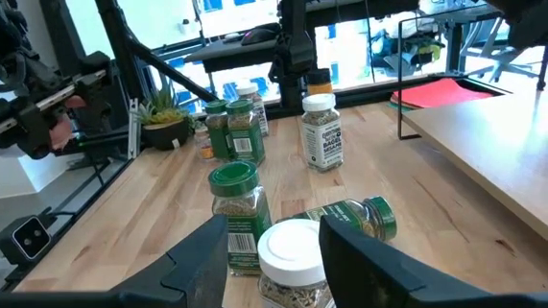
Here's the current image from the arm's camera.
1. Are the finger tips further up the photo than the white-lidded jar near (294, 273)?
yes
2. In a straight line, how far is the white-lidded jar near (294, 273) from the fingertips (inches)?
~2.5 inches
